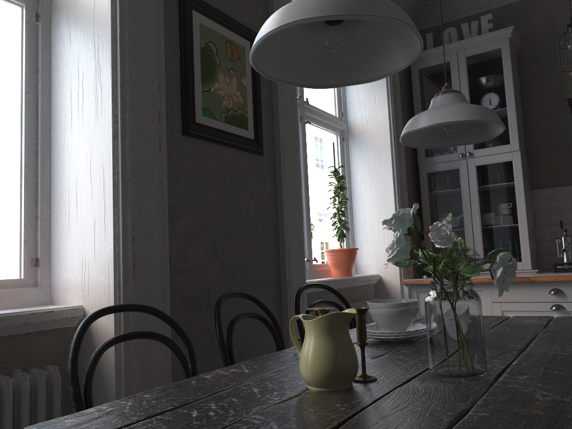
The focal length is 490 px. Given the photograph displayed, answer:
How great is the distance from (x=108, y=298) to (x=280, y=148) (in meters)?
1.17

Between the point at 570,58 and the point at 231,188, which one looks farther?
the point at 570,58

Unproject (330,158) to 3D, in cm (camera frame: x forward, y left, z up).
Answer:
(1138, -54, 129)

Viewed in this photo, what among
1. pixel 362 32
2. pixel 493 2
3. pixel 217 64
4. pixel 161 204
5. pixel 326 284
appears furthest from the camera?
pixel 493 2

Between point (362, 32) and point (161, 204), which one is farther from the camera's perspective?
point (161, 204)

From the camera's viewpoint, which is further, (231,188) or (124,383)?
(231,188)

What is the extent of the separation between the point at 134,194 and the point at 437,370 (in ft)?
3.73

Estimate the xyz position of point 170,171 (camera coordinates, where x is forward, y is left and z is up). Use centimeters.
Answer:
(189, 52, 17)

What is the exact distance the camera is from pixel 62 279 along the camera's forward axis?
178cm

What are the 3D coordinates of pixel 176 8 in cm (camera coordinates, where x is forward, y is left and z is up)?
(200, 53, 83)

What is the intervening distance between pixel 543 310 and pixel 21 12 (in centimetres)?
325

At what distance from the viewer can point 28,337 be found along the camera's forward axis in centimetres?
159

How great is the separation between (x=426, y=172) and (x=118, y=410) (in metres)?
3.50

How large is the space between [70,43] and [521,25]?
3700 millimetres

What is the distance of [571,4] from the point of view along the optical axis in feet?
13.1

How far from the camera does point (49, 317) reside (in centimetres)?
160

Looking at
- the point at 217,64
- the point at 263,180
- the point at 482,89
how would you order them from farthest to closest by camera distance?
the point at 482,89
the point at 263,180
the point at 217,64

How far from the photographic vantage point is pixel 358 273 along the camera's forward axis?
393 centimetres

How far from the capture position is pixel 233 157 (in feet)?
7.27

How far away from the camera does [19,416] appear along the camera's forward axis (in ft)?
4.84

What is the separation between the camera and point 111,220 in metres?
1.65

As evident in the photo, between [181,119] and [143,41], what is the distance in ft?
1.05

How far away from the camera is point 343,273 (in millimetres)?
3476
